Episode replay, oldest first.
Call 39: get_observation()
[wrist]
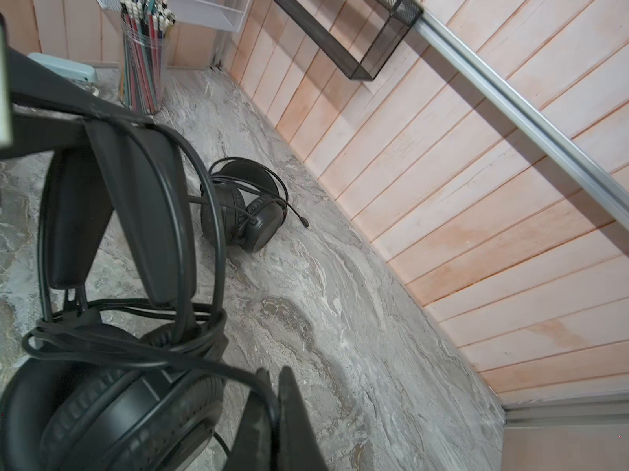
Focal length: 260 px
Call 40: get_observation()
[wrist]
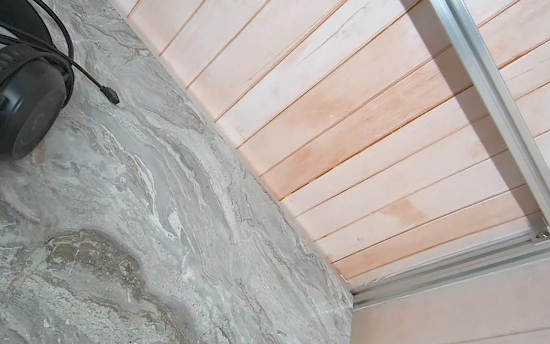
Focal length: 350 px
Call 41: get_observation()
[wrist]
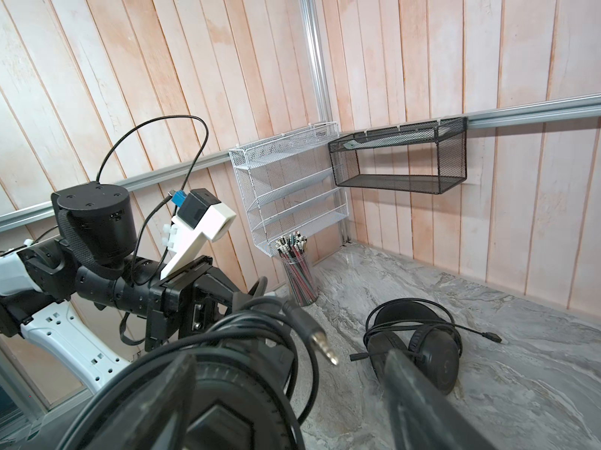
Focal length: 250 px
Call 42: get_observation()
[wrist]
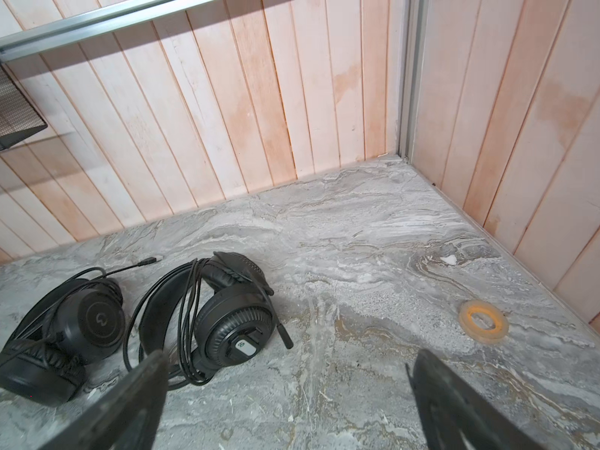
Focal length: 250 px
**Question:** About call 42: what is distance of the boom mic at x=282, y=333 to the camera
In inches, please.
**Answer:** 12.9

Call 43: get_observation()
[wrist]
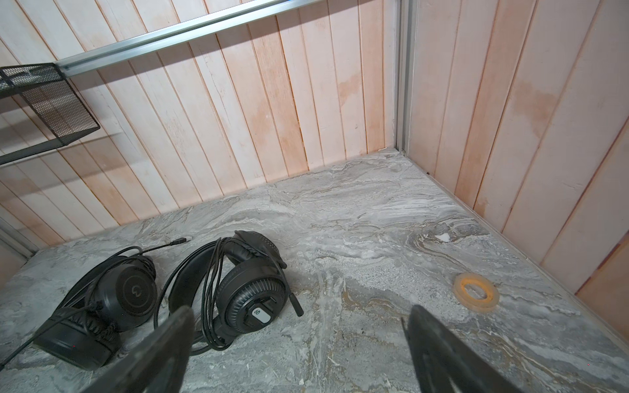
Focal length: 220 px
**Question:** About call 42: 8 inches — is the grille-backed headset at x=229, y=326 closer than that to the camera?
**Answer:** Nope

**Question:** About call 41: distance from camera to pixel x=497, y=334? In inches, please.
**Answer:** 20.7

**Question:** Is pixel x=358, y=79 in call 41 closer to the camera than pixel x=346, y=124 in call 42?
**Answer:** Nope

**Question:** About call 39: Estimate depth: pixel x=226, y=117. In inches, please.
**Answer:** 26.0

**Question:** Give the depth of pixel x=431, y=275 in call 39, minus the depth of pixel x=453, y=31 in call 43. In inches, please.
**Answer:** 12.0

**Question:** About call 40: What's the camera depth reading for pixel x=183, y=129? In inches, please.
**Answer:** 22.3

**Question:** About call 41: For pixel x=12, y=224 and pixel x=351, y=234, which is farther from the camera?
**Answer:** pixel x=351, y=234

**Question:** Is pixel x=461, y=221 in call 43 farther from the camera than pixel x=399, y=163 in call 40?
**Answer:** Nope

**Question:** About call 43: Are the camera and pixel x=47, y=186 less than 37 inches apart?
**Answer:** Yep

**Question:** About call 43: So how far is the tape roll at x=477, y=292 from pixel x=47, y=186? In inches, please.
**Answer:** 39.6

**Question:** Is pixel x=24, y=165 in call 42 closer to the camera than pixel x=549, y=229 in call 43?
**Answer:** Nope

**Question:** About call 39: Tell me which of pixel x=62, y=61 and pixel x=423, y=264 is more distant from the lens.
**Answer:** pixel x=423, y=264

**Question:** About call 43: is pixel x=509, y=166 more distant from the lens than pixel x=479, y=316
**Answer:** Yep

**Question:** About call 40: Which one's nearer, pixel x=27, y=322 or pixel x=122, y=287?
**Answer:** pixel x=27, y=322

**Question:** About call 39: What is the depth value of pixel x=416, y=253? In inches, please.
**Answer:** 28.1

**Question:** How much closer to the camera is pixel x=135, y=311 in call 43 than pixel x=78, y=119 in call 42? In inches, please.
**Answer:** 6.1

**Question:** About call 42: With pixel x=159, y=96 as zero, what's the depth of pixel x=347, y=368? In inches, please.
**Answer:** -7.9

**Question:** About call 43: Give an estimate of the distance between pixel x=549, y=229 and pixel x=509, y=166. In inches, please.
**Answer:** 4.0

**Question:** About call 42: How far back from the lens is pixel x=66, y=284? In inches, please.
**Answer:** 17.2

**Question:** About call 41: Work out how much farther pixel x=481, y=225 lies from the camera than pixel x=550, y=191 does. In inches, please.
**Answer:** 4.8

